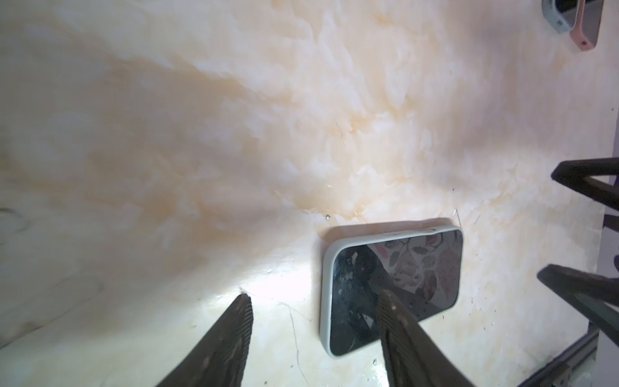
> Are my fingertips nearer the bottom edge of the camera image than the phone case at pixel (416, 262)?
yes
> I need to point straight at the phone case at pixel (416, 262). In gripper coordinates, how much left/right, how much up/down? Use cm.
8.5 to the right / 4.4 down
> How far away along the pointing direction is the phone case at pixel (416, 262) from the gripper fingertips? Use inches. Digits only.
2.7
